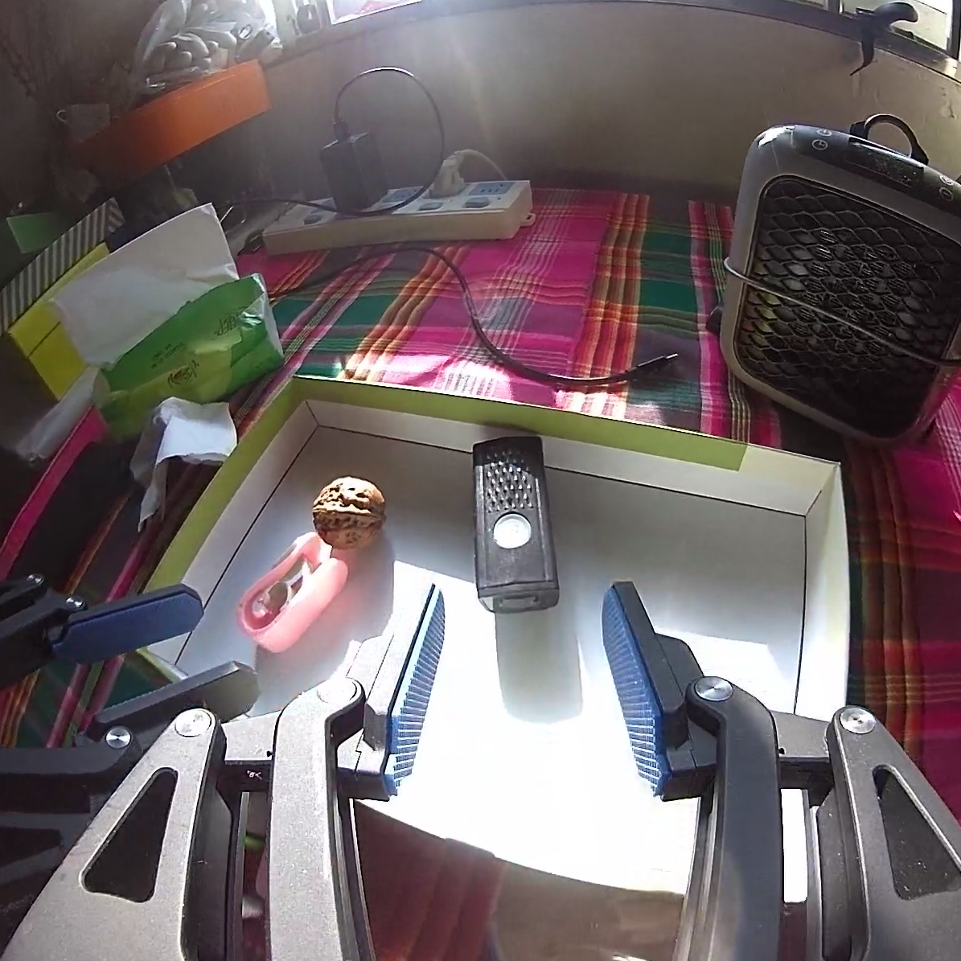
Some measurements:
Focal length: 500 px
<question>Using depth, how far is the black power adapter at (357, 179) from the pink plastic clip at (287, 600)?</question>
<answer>358mm</answer>
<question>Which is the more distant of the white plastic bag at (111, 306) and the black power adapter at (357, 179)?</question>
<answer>the black power adapter</answer>
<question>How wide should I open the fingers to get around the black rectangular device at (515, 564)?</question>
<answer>26mm</answer>
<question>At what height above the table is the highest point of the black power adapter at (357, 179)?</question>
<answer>90mm</answer>
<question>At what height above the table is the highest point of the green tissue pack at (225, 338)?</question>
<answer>47mm</answer>
